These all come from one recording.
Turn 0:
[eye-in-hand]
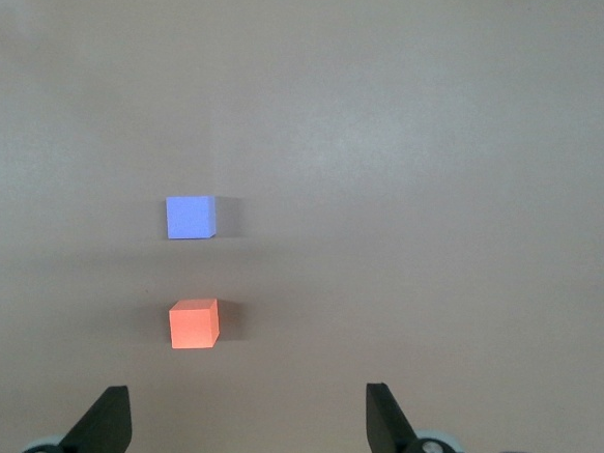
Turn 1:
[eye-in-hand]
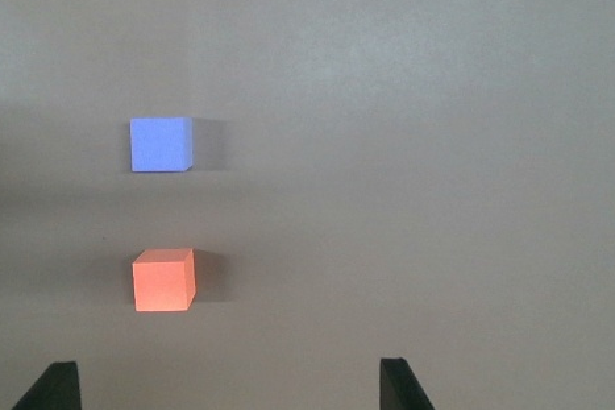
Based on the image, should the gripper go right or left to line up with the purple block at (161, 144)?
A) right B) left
B

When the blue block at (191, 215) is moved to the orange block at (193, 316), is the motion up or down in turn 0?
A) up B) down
B

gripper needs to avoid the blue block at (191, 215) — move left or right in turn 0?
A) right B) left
A

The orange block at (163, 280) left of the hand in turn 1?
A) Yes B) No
A

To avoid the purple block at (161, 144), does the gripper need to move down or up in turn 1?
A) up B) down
B

